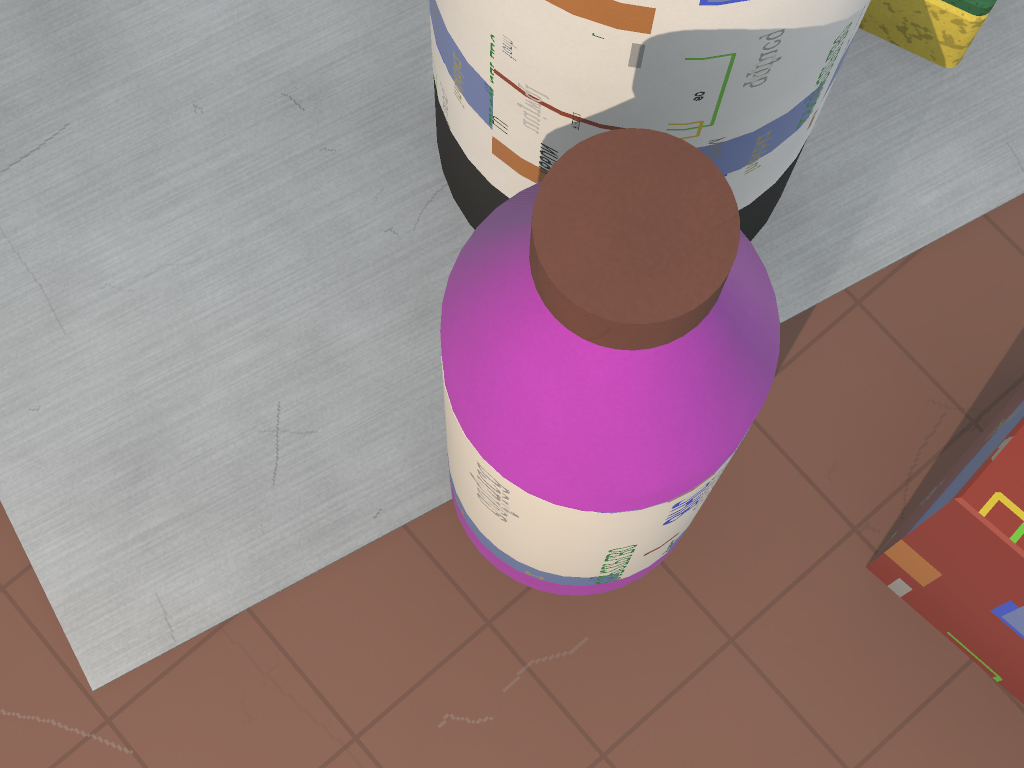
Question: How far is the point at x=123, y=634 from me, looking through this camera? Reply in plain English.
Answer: 39.3 cm or so.

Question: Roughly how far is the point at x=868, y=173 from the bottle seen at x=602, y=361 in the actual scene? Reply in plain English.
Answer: Approximately 18.3 cm.

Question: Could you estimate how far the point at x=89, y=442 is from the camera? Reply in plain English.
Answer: 40.5 cm, roughly.

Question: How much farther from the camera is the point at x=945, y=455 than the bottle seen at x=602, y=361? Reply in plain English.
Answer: Estimated 14.3 cm.

